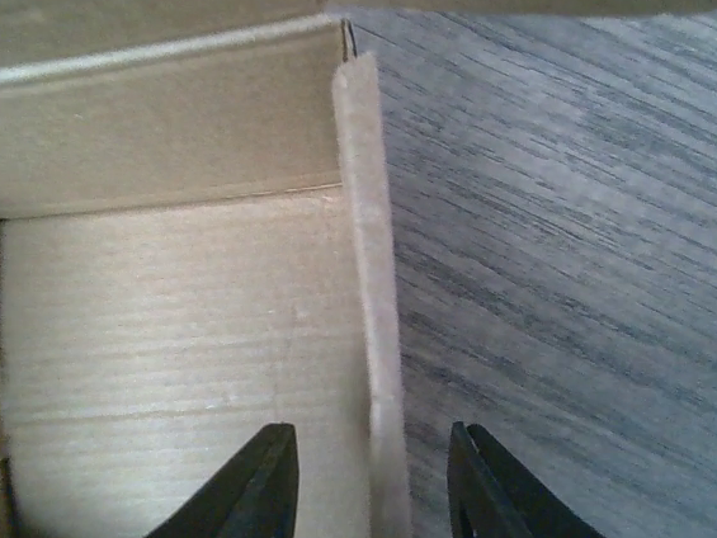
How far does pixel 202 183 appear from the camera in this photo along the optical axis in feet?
0.401

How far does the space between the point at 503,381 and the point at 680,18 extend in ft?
0.352

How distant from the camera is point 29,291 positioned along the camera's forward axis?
13.5 centimetres

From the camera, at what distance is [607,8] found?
0.132 m

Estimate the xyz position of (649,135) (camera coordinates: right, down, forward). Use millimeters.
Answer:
(76, -35, 127)

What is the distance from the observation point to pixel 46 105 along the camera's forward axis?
0.282 feet

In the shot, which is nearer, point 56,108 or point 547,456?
point 56,108

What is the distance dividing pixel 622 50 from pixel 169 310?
0.456 feet

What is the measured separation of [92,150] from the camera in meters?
0.102

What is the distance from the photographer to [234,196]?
13.2 cm

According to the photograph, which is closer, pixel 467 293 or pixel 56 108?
pixel 56 108

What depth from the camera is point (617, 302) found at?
122 mm

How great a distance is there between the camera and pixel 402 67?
13.5 centimetres

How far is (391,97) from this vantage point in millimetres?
134

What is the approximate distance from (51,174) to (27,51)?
0.041 metres

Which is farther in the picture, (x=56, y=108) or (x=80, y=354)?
(x=80, y=354)

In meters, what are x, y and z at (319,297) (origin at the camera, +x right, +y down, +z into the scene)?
(-0.010, 0.007, 0.128)

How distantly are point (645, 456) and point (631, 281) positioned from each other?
1.68 inches

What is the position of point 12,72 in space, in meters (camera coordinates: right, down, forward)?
(-0.055, -0.031, 0.078)

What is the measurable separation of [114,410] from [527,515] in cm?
10.9

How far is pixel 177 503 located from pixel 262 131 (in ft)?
0.310
